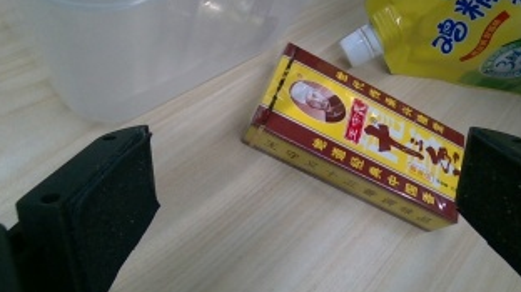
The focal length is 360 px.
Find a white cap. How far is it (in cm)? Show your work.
Pixel: (359, 44)
Opposite edges: (346, 52), (376, 37)
Apparent span = sqrt((376 - 346)^2 + (52 - 37)^2) = 34 px
Actual span: about 2.1 cm
Depth = focal length * actual span / apparent span = 360 * 2.1 / 34 = 22.2 cm
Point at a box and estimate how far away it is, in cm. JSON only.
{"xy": [331, 124], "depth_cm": 18.9}
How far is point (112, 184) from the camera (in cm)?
7.8
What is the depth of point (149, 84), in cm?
15.2
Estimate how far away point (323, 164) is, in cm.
18.4
